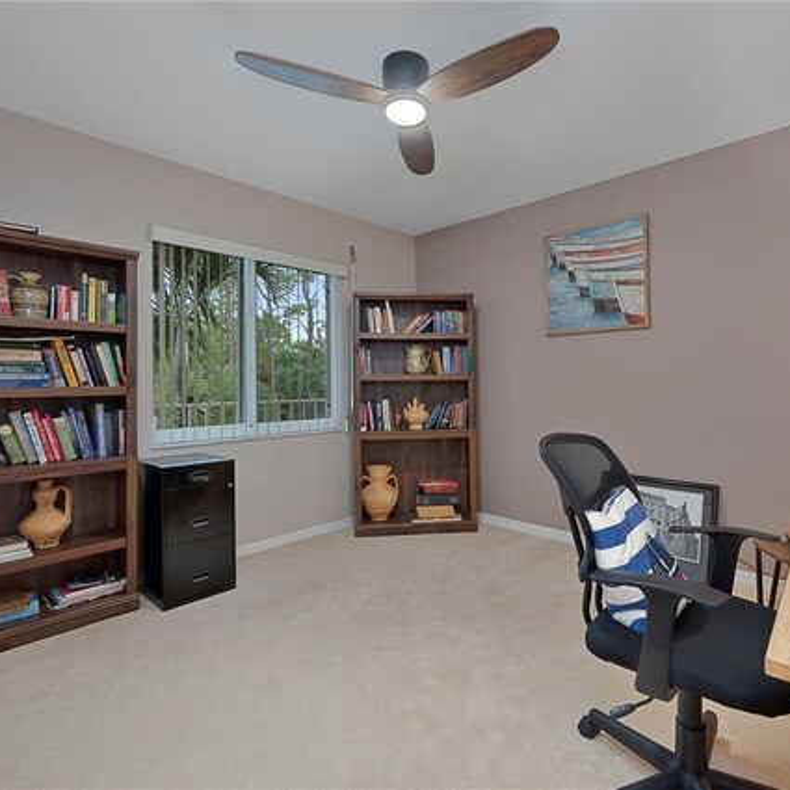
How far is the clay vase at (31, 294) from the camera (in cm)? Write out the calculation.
Opposite edges: (29, 271), (29, 318)
True span ≈ 22.0 cm
Span in pixels = 318 − 271 = 47 px
Focal length ≈ 510 px
Distance from the camera = focal length × true span / span in pixels = 510 × 22.0 / 47 = 238.7 cm
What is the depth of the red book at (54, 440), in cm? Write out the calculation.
Opposite edges: (47, 413), (55, 462)
True span ≈ 23.6 cm
Span in pixels = √((55 − 47)² + (462 − 413)²) = 50 px
Distance from the camera = focal length × true span / span in pixels = 510 × 23.6 / 50 = 240.7 cm
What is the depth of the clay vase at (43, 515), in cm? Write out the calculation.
Opposite edges: (62, 485), (34, 549)
True span ≈ 33.0 cm
Span in pixels = √((62 − 34)² + (549 − 485)²) = 70 px
Distance from the camera = focal length × true span / span in pixels = 510 × 33.0 / 70 = 240.4 cm
